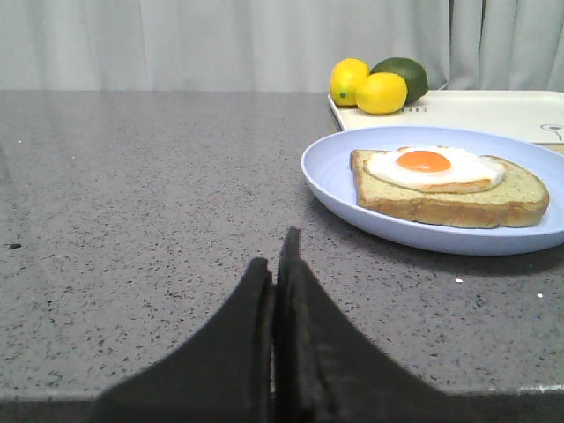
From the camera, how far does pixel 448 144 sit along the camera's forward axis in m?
0.44

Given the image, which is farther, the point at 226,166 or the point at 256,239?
the point at 226,166

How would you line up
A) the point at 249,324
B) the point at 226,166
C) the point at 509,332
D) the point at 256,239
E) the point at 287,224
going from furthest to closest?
the point at 226,166
the point at 287,224
the point at 256,239
the point at 509,332
the point at 249,324

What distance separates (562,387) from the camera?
190mm

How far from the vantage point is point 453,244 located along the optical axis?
0.26m

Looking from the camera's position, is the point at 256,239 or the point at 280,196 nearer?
the point at 256,239

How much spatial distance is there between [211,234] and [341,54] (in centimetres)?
54.0

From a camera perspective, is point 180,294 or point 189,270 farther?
point 189,270

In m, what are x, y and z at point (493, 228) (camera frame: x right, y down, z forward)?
(0.152, 0.026, 0.313)

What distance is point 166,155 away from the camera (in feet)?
1.52

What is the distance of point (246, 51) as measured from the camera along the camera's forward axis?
2.436 feet

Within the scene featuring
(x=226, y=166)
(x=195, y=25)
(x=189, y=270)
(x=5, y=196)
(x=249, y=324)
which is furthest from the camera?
(x=195, y=25)

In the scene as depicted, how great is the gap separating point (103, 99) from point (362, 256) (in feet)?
1.89

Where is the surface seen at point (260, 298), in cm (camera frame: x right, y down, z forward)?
(-0.5, 2.4, 9.8)

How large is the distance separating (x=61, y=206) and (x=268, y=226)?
17.1 centimetres

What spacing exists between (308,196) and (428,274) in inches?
5.20

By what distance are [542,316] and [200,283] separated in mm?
189

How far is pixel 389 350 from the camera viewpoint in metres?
0.21

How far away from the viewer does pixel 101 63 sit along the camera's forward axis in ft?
2.44

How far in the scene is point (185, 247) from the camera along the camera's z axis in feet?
0.96

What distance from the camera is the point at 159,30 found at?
72.1cm

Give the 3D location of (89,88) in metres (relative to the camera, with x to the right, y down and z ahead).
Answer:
(-0.338, -0.181, 0.761)

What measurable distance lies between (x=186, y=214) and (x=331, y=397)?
0.950ft
